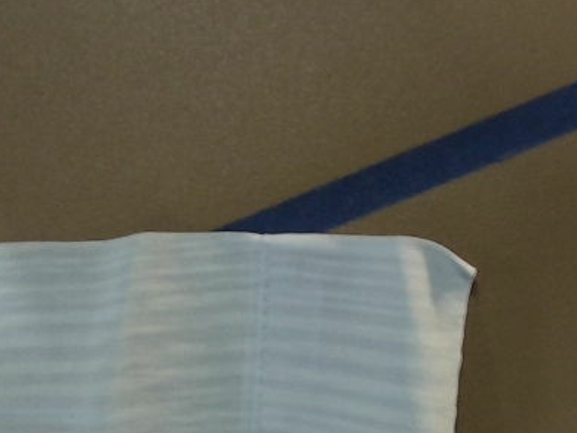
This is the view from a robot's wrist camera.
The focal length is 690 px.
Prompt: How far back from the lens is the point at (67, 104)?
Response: 16.1 cm

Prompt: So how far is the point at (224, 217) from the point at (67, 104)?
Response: 4.5 cm

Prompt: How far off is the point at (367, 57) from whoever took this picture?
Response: 15.8 cm

